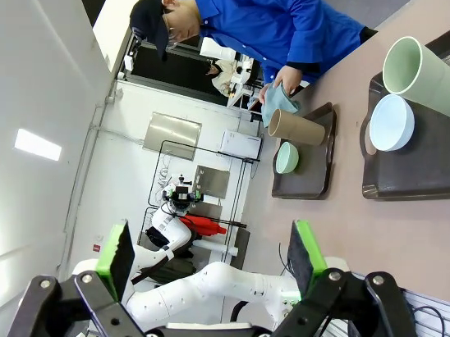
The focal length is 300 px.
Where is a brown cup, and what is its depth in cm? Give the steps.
Position in the image: (287, 125)
Edges: (293, 140), (301, 117)
Apparent size = √((301 − 293)² + (140 − 117)²) = 24 px
Real size ≈ 7.2 cm
Distance from the camera = focal length × real size ÷ apparent size = 300 × 7.2 ÷ 24 = 90.0 cm
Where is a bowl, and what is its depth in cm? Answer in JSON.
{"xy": [392, 127], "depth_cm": 48.3}
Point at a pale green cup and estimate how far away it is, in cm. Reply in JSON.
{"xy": [444, 94], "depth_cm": 31.2}
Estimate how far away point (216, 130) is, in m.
4.438
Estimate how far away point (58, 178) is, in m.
3.159
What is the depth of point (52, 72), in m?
2.314
